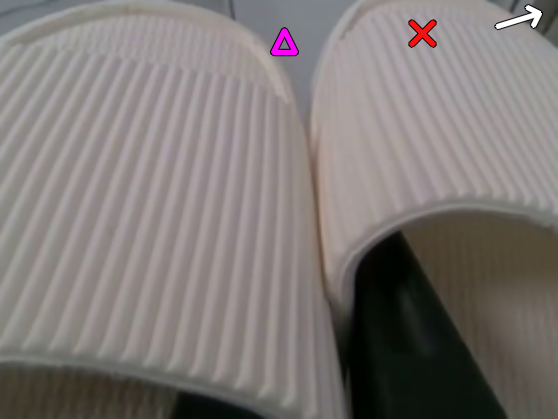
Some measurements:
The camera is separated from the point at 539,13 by 25.6 centimetres.
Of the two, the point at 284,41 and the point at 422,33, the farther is the point at 284,41.
